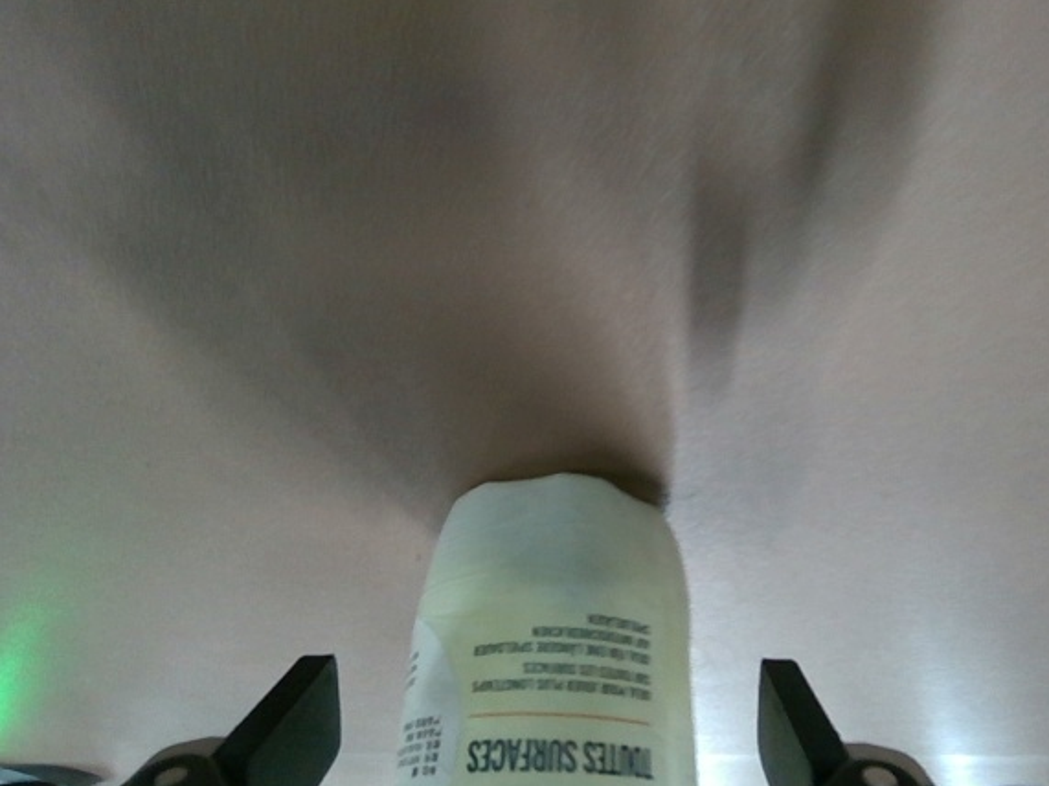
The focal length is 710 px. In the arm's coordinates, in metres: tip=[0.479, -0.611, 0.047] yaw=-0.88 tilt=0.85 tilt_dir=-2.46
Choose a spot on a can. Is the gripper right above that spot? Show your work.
Can: pixel (552, 678)
Where the gripper would land: (555, 485)
Error right in the picture ≈ 0.002 m
Error up in the picture ≈ 0.020 m (measured in the arm's xy plane; from this camera angle, the point appears below the landing spot)
Picture right, in the arm's axes = (cos(yaw), sin(yaw)) = (cos(-0.88), sin(-0.88)) = (0.637, -0.771)
Picture up, in the arm's axes = (-sin(yaw), cos(yaw)) = (0.771, 0.637)
Move = error right · picture right + error up · picture up = 0.002 · (0.637, -0.771) + 0.020 · (0.771, 0.637) = (0.017, 0.011) m
New position = tip + move = (0.479, -0.611) + (0.017, 0.011) = (0.496, -0.600) m
Distance to move = √(0.017² + 0.011²) = 0.02025 m
Lined up (within 0.02 m)? 0.02025 ≥ 0.02, so no
